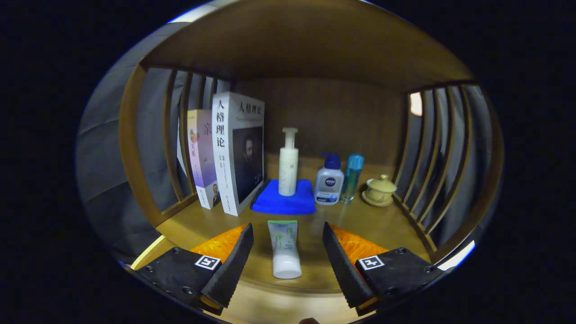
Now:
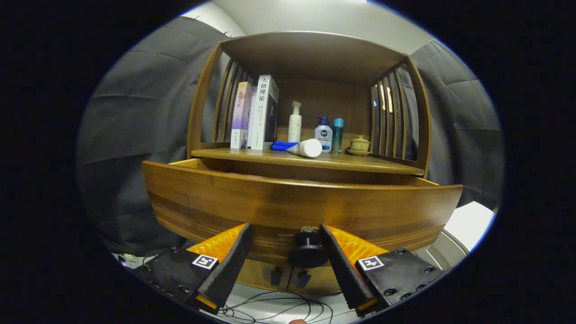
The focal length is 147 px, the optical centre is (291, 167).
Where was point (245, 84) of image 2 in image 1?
[194, 116]
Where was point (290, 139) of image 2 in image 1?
[280, 187]
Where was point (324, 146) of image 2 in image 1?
[328, 201]
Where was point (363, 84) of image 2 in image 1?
[396, 89]
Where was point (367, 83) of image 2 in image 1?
[403, 89]
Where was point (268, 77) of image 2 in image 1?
[226, 98]
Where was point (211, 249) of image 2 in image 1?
on the gripper
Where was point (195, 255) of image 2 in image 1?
on the gripper
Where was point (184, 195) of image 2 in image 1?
out of view
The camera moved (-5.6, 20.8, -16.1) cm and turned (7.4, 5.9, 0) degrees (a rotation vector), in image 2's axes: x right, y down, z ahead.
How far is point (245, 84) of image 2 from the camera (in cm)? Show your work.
Same point in image 1: (194, 116)
Lens distortion: too large to triangulate
Depth ≈ 36.6 cm
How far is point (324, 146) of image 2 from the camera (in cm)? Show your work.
Same point in image 1: (328, 201)
Lens distortion: too large to triangulate
Depth ≈ 47.4 cm
